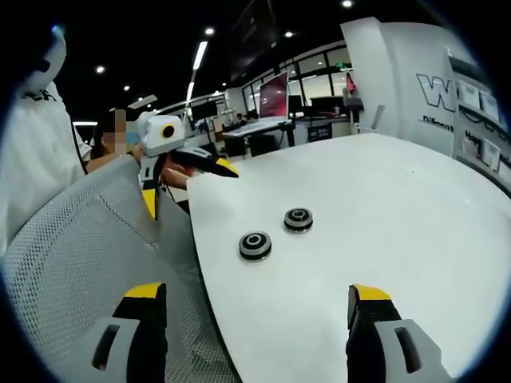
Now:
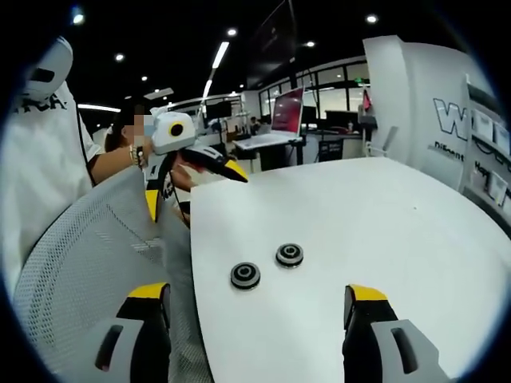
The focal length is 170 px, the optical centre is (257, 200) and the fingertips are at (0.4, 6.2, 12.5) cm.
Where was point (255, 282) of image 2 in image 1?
[265, 249]
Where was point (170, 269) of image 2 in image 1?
[171, 261]
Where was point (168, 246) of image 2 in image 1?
[168, 241]
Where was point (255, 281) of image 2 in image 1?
[266, 248]
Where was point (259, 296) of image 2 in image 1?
[271, 265]
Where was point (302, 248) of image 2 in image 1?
[310, 211]
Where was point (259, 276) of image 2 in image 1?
[270, 243]
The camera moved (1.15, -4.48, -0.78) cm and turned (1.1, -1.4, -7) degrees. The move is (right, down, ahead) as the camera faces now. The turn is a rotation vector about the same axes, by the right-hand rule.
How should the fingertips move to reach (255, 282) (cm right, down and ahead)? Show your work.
Match in image 1: (265, 249)
Lens distortion: too large to triangulate
Depth by eye ≈ 20.9 cm
Right of the camera ≈ -0.4 cm
Down from the camera ≈ 10.9 cm
Offset = (right, down, depth) − fingertips = (-0.4, 10.9, 20.9) − (0.4, 6.2, 12.5) = (-0.8, 4.7, 8.4) cm
Between the fingers? no
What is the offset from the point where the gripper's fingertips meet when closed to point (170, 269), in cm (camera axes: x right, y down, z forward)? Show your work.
Match in image 1: (171, 261)
Lens distortion: too large to triangulate
Depth by eye ≈ 24.1 cm
Right of the camera ≈ -14.7 cm
Down from the camera ≈ 11.5 cm
Offset = (right, down, depth) − fingertips = (-14.7, 11.5, 24.1) − (0.4, 6.2, 12.5) = (-15.1, 5.3, 11.6) cm
Between the fingers? no
